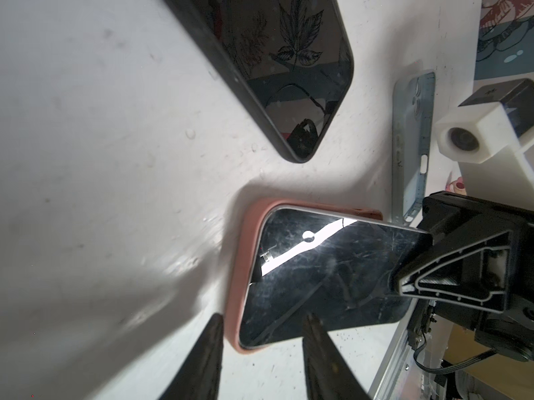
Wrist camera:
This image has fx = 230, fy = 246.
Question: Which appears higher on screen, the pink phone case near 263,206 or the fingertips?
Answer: The pink phone case near 263,206.

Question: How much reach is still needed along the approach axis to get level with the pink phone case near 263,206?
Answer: Approximately 2.9cm.

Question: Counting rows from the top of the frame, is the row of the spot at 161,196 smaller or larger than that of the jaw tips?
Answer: Smaller.

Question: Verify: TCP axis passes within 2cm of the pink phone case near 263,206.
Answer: no

